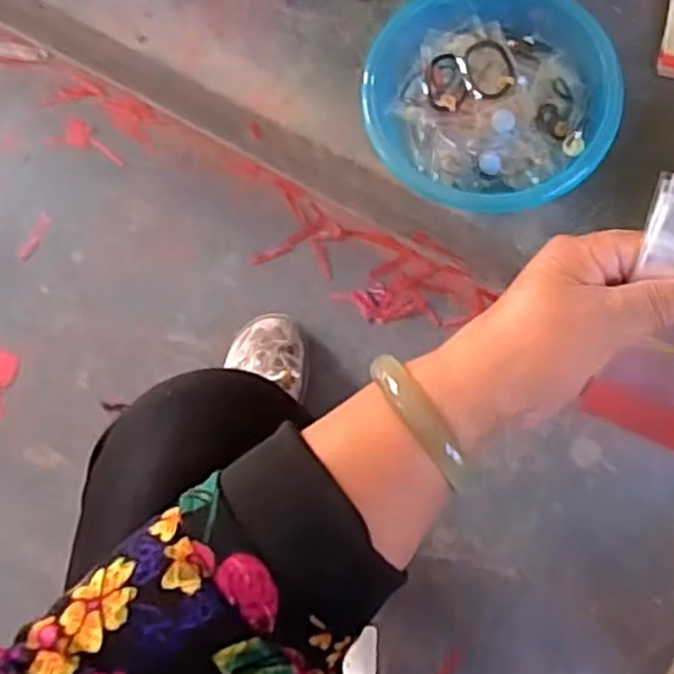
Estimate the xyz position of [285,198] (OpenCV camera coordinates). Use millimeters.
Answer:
(-58, -174, 905)

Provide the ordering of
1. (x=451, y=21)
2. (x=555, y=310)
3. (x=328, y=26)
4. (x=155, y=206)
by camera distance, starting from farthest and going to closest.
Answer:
1. (x=155, y=206)
2. (x=328, y=26)
3. (x=451, y=21)
4. (x=555, y=310)

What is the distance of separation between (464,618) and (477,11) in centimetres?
61.3

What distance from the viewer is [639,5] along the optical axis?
2.206 ft

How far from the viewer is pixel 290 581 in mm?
313

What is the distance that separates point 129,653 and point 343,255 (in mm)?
625

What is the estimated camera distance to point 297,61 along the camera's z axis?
0.742 metres

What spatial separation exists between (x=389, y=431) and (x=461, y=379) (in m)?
0.037

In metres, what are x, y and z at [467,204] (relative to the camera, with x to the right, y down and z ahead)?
(0.118, -0.119, 0.637)

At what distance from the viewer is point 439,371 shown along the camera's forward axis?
325mm

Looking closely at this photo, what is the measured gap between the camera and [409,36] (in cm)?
66.3

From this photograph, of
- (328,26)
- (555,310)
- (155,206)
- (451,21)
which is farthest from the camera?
(155,206)

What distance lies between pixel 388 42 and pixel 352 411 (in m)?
0.450

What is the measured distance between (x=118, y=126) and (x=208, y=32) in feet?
0.891

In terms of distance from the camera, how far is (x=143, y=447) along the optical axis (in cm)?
40.9

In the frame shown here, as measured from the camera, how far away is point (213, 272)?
0.891 m

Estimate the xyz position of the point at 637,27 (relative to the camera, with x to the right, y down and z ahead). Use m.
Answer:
(0.302, -0.310, 0.667)

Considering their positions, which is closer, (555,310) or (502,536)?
(555,310)

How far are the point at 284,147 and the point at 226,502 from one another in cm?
52.8

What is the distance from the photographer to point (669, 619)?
76.3cm

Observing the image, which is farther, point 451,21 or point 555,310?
point 451,21

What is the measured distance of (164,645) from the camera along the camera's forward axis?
31.0cm
